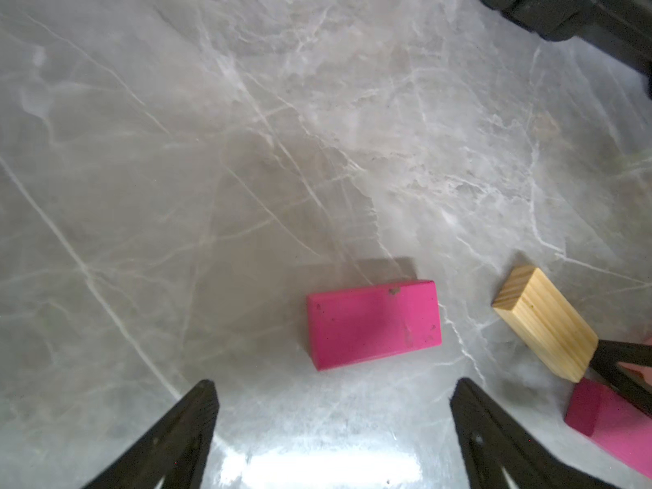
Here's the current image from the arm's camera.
What is the distance between the camera and the magenta building block seen at (373, 323)? Answer in centimetres. Number only. Answer: 12
The spot at (148, 340) closer than 5 cm to the lens? Answer: no
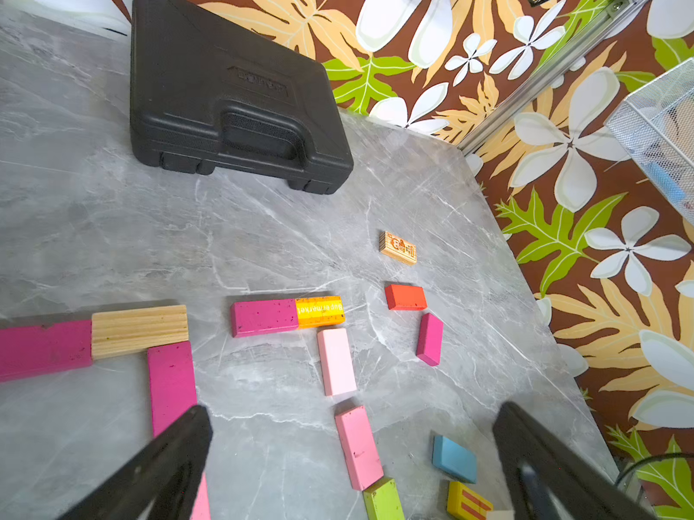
What is the distance between the camera and the printed wooden block seen at (397, 246)? Answer in centimetres. Number only. Answer: 43
The spot at (263, 42) closer than 30 cm to the lens? Answer: no
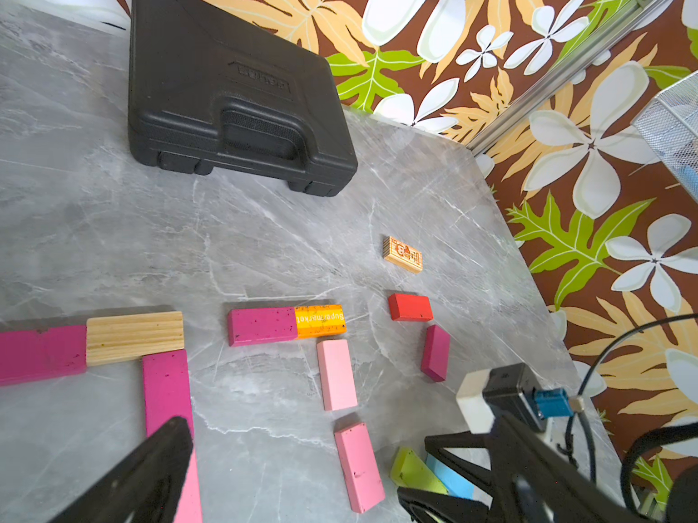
What is the distance between the camera and the spot at (197, 370)? Answer in centimetres. Number only. Answer: 24
The spot at (557, 127) closer than 30 cm to the lens? Answer: no
